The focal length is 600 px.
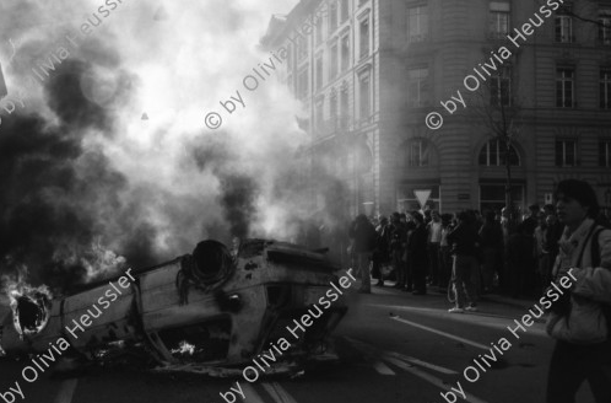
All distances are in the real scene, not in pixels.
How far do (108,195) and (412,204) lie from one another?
79.3 feet

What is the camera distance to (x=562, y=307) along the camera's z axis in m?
3.48

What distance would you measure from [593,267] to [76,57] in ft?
29.6

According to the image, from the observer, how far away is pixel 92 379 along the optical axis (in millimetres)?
5791

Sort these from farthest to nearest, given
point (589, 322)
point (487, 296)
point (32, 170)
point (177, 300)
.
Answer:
point (487, 296)
point (32, 170)
point (177, 300)
point (589, 322)

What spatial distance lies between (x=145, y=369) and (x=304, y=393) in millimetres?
1785

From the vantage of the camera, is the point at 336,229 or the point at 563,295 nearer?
the point at 563,295

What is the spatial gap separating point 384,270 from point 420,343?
938cm

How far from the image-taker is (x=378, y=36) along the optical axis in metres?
32.8

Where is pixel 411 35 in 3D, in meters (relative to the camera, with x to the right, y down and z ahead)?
(5.72, -8.98, 32.51)

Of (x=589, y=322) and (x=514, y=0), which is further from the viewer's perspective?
(x=514, y=0)

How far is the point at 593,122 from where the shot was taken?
3324 centimetres

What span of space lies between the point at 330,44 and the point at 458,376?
114 feet

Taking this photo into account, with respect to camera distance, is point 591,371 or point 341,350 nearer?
point 591,371

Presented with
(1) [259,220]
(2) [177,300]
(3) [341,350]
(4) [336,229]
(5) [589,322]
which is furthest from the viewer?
(4) [336,229]

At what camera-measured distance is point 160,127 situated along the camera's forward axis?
10.2m

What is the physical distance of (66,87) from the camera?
9.61m

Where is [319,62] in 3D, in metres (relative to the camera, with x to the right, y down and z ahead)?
(0.89, -8.88, 38.14)

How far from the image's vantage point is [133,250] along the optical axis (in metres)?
8.23

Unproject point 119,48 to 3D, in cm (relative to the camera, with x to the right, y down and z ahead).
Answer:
(-334, -275, 1061)

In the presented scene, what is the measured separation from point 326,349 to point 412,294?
7.68 metres

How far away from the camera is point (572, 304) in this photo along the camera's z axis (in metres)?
3.41

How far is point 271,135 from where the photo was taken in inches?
465
